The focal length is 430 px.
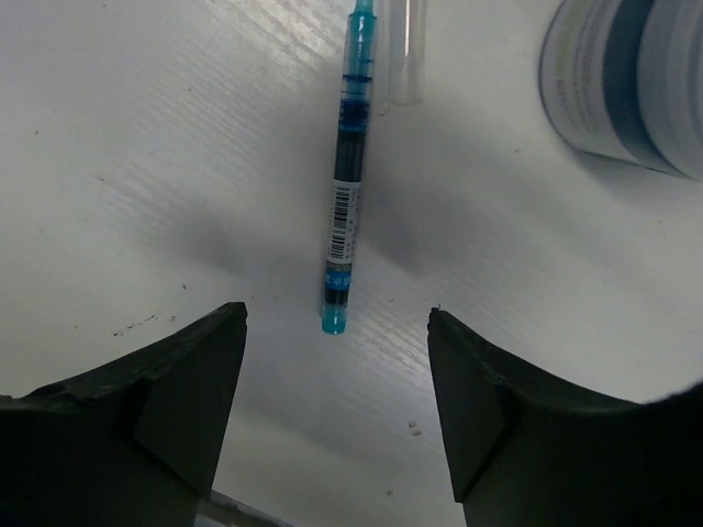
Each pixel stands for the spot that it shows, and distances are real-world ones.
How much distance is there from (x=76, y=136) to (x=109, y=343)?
8.1 centimetres

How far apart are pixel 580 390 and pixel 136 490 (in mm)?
83

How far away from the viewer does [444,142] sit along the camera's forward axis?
15.0cm

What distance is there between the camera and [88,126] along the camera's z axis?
0.470 feet

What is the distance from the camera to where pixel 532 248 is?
166mm

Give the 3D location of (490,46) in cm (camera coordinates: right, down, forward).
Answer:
(4.5, -7.2, 13.9)

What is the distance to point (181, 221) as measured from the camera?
0.157m

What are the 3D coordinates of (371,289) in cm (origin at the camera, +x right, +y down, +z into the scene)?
(0.8, 0.9, 16.9)

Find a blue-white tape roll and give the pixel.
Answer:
[632, 77]

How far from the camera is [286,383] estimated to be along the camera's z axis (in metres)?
0.184

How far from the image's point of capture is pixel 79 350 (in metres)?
0.175

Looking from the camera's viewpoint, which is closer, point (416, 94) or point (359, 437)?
point (416, 94)

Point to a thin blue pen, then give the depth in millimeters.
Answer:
(343, 209), 150 millimeters

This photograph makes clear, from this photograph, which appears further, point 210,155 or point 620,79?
point 210,155

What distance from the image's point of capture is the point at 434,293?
0.171m

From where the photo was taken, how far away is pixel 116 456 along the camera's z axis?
69mm

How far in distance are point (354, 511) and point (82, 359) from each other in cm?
14.5

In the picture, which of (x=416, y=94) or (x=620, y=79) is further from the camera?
(x=416, y=94)

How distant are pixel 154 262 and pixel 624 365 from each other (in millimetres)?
201
